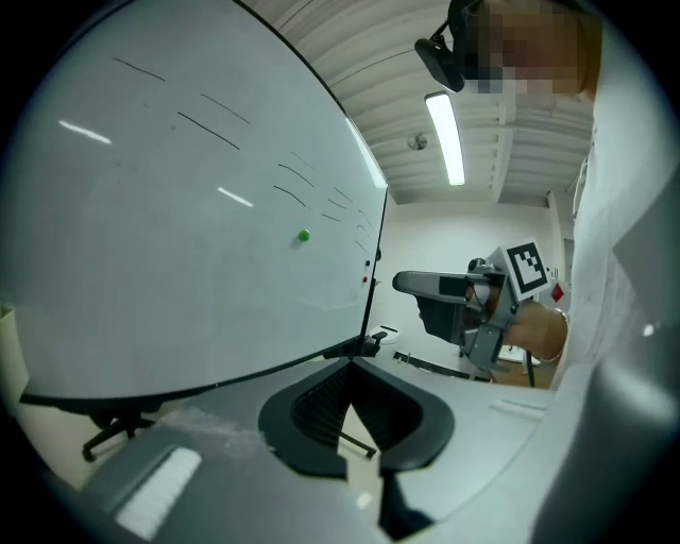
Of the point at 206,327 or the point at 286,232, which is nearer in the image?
the point at 206,327

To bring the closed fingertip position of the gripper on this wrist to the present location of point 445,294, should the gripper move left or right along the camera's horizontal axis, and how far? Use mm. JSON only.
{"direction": "right", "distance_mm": 109}

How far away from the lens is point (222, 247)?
23.5cm

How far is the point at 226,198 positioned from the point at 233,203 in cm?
1.5

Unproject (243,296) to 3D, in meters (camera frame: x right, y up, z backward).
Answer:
(-0.186, -0.048, -0.276)

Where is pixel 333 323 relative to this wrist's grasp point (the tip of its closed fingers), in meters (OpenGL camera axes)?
(-0.036, -0.122, -0.417)

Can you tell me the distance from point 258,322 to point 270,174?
1.016 feet

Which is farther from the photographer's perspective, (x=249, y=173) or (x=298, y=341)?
(x=298, y=341)

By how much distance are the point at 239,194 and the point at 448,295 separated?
1.171ft

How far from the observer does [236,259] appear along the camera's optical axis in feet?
0.85

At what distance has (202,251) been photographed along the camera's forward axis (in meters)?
0.21

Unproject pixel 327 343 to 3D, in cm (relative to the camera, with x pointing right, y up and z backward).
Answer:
(-4.6, -24.4, -51.4)

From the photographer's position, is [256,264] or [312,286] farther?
[312,286]

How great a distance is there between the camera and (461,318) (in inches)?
7.06

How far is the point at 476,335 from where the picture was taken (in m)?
0.15

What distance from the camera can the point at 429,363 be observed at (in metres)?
1.92

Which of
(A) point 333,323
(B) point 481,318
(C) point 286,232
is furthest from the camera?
(A) point 333,323

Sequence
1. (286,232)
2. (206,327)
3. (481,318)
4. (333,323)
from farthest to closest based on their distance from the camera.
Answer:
(333,323) → (286,232) → (206,327) → (481,318)

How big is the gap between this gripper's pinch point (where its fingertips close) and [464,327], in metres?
0.17

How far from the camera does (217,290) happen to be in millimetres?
233

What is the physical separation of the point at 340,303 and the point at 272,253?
1.015 feet

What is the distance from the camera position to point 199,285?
20.8 centimetres

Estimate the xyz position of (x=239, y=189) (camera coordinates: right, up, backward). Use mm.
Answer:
(-184, 149, -243)

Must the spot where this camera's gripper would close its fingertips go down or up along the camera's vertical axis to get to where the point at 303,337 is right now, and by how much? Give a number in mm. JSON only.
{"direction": "down", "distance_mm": 128}

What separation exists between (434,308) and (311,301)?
1.031ft

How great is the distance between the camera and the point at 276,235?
1.068 feet

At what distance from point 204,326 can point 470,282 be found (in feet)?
1.27
